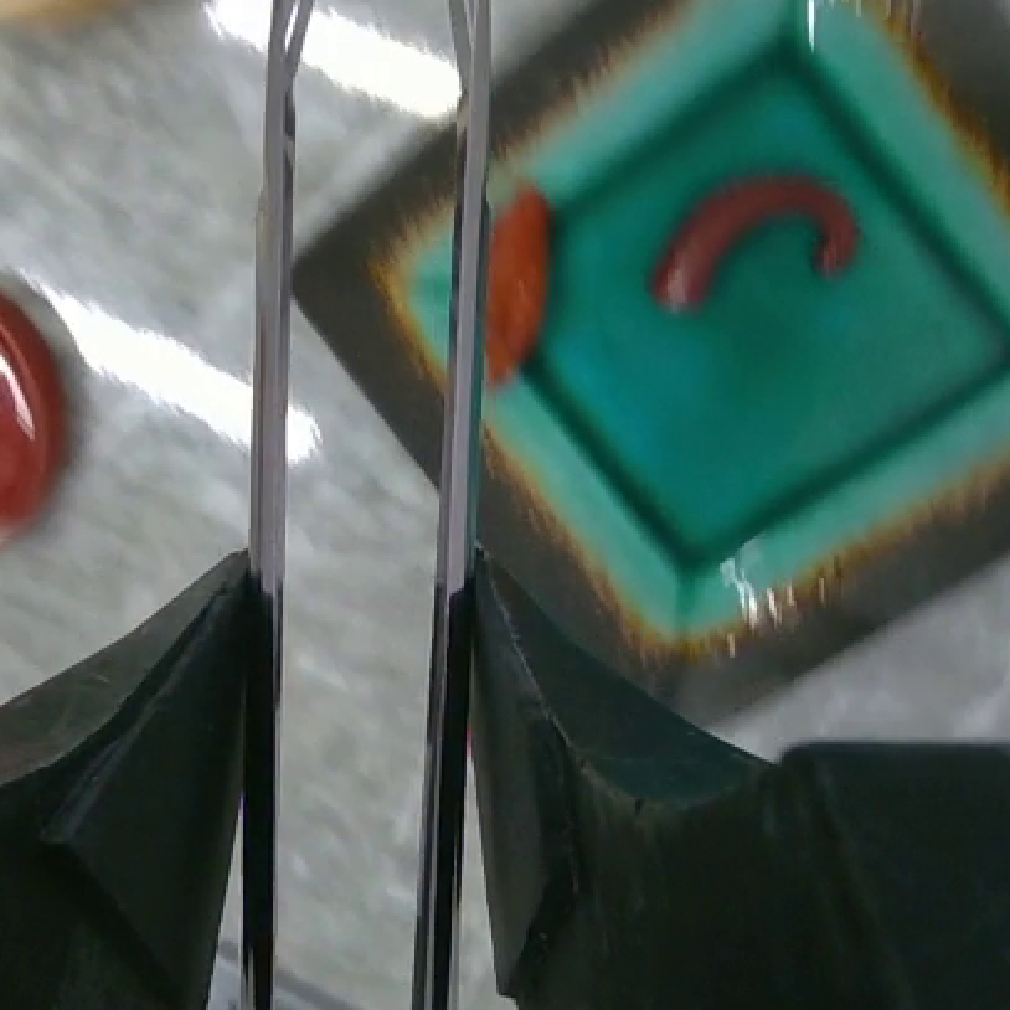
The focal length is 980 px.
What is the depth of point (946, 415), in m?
0.291
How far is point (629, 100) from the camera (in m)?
0.290
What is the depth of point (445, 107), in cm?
31.6
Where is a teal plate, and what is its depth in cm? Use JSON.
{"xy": [733, 482], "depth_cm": 30.9}
